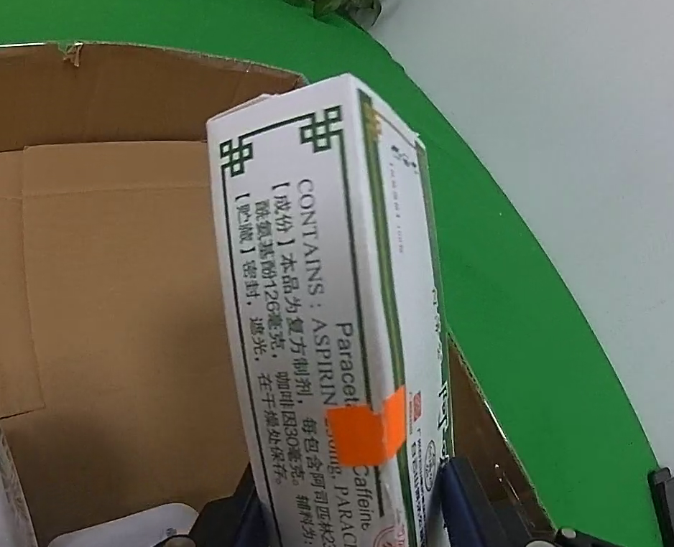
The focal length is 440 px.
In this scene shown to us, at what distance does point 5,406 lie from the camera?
12.9 centimetres

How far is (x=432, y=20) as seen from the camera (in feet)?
2.170

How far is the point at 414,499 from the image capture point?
0.280ft

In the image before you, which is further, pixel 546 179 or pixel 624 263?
pixel 546 179

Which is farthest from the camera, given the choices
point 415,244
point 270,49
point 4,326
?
point 270,49

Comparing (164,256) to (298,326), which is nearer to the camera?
(298,326)

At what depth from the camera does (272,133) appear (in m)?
0.088

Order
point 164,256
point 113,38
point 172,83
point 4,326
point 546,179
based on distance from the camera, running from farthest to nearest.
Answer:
1. point 546,179
2. point 113,38
3. point 172,83
4. point 164,256
5. point 4,326

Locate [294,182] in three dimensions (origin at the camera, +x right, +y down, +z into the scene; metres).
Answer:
(-0.008, -0.018, 0.086)

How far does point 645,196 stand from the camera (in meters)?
0.438

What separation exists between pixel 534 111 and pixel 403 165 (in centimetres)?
54.9

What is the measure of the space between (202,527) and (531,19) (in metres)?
0.695

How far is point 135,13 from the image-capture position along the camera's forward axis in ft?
1.245

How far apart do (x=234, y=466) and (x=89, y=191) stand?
159 mm

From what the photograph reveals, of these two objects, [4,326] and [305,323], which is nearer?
[305,323]

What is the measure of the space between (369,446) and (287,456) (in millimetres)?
20

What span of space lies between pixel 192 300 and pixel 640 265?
1.650 feet

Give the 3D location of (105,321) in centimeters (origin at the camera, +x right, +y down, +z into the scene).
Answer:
(-10.1, 1.7, 17.3)

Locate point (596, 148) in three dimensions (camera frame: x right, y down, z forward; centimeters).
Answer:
(32.6, -17.4, 48.3)

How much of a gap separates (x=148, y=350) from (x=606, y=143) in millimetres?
553

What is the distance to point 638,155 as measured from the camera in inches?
17.31

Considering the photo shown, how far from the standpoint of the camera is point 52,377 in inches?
5.78

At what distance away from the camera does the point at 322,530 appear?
8.4 cm
